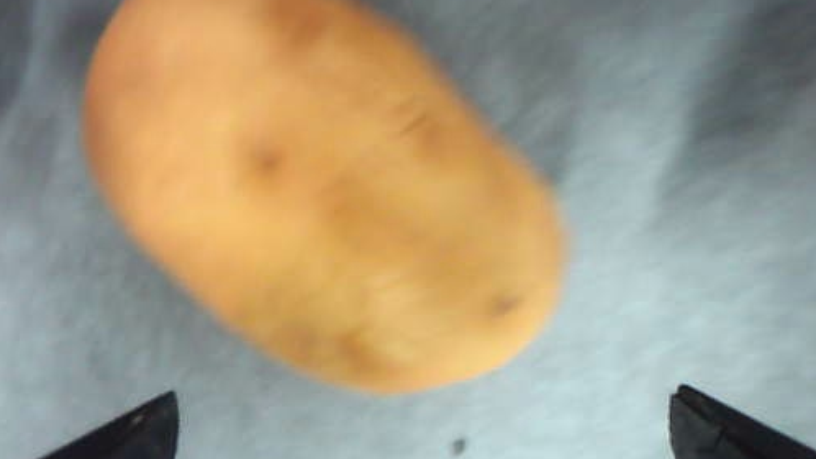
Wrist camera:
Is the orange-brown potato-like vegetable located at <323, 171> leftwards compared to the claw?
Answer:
Yes.
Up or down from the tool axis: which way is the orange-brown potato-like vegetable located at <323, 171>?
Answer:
up
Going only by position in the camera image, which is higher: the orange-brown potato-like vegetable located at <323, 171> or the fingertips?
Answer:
The orange-brown potato-like vegetable located at <323, 171>.
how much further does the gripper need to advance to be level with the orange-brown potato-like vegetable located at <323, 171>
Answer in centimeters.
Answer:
0.5
